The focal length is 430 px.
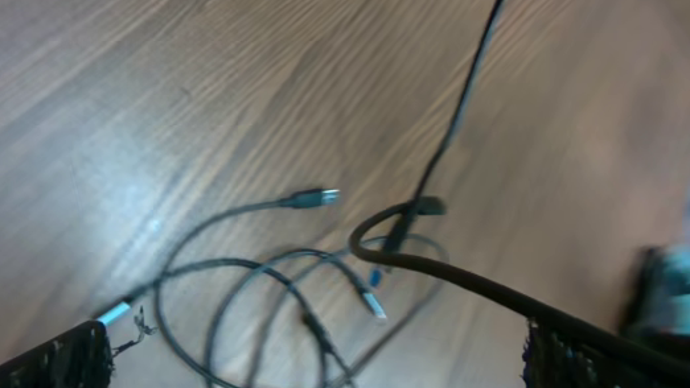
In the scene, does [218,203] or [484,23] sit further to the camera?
[484,23]

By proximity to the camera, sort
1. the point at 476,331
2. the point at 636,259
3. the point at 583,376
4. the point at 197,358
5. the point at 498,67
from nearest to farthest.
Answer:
the point at 583,376
the point at 197,358
the point at 476,331
the point at 498,67
the point at 636,259

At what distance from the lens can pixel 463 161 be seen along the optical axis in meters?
0.455

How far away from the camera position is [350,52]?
407 mm

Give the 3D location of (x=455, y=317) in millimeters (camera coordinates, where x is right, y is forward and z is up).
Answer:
(105, 416, -118)

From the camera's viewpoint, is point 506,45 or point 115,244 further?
point 506,45

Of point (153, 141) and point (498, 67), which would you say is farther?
point (498, 67)

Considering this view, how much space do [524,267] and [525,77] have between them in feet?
0.755

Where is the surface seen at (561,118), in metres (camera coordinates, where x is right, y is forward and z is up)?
(0.271, 0.552, 0.096)

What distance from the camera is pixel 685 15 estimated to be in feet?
2.403

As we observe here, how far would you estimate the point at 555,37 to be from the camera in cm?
57.7

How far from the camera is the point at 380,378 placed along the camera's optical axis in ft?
1.199

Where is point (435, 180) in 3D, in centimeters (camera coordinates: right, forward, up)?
(8.9, 43.2, 1.4)

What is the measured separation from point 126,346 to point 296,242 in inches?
5.59

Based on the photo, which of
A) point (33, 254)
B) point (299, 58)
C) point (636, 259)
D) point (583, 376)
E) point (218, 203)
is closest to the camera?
point (583, 376)

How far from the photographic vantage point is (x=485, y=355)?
0.428 meters

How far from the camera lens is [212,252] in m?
0.313

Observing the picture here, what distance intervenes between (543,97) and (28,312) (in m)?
0.561

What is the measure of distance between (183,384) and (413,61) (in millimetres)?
358

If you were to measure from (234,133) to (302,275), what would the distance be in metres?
0.125

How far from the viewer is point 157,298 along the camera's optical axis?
290 mm

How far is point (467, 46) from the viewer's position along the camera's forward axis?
488 mm

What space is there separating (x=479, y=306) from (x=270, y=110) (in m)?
0.278
